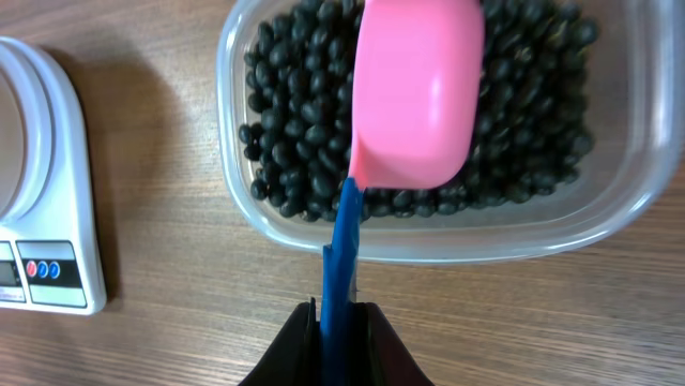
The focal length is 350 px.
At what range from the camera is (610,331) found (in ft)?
0.565

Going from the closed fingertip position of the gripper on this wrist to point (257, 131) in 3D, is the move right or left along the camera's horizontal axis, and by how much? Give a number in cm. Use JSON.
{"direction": "left", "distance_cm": 3.5}

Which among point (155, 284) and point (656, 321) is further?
point (155, 284)

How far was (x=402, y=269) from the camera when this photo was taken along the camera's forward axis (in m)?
0.203

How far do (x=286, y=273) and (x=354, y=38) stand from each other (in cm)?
15.0

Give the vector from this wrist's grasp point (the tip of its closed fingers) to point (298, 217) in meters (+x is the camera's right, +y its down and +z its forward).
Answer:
(-0.017, -0.024, 0.055)

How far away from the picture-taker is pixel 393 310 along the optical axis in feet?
0.679

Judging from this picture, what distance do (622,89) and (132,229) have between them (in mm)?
306

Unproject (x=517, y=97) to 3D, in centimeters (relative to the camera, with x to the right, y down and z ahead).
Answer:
(7.5, -4.0, 14.5)

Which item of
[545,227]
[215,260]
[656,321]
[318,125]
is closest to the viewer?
[545,227]

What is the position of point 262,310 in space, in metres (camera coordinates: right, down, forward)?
(-0.052, 0.080, 0.236)

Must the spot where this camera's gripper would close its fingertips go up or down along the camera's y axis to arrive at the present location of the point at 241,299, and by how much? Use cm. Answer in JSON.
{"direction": "down", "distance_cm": 4.0}

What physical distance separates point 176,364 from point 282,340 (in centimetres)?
24.7

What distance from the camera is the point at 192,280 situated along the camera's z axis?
25.3cm

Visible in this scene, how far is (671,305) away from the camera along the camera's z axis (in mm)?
163

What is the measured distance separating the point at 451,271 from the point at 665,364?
105 millimetres

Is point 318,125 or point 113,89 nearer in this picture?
point 318,125

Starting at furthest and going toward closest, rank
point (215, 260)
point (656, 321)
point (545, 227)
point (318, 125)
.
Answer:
point (215, 260) → point (656, 321) → point (318, 125) → point (545, 227)

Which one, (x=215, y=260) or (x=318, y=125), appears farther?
(x=215, y=260)

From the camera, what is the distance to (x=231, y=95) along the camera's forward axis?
149 mm

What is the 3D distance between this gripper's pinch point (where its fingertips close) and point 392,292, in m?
0.119

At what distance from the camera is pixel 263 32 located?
0.145 meters

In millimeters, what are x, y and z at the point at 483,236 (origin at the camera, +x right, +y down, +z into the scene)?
(51, 16, 123)

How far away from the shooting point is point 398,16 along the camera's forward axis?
0.345ft

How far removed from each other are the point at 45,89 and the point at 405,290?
11.42 inches

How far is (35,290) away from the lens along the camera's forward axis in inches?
11.15

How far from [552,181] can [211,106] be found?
0.207 meters
